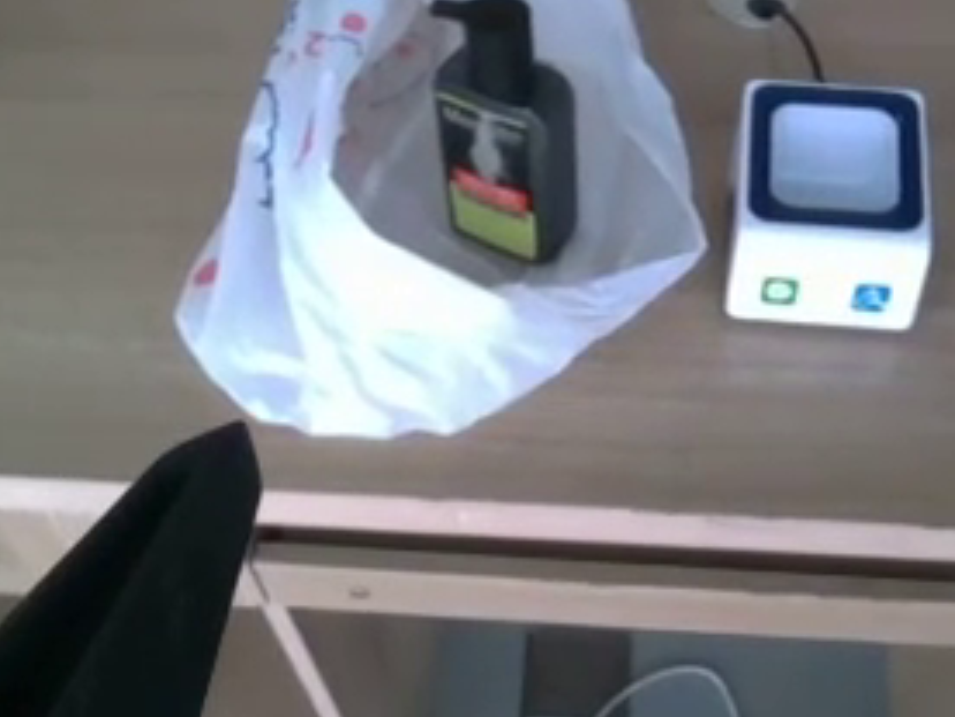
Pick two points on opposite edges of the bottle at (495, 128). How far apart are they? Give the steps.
Real size ~ 6.5 cm
Opposite edges: (441, 132), (572, 124)
Size in pixels = sqrt((572 - 441)**2 + (132 - 124)**2) = 131 px
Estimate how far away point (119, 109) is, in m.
0.68
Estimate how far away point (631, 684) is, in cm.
123.6
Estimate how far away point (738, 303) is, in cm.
57.1
